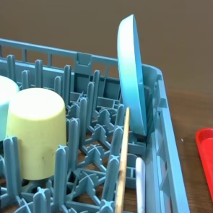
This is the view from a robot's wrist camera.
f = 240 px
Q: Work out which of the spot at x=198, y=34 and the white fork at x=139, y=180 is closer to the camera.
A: white fork at x=139, y=180
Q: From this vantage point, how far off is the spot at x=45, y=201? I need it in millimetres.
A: 182
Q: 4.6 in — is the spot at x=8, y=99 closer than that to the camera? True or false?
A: false
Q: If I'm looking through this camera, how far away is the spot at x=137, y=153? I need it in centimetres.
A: 35.9
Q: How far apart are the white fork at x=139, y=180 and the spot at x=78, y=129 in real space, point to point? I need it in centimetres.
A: 10.0
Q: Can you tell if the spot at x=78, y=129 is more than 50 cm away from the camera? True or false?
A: false
